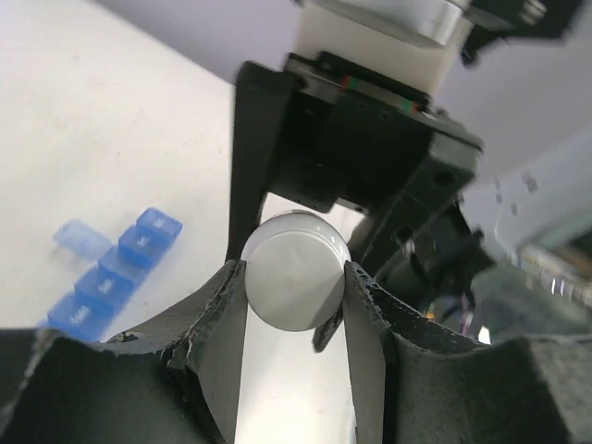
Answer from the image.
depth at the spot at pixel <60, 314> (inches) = 10.6
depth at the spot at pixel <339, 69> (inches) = 5.7
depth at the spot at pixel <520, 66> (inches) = 21.2
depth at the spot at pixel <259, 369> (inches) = 3.5
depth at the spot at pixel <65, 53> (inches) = 19.5
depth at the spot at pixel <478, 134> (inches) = 24.3
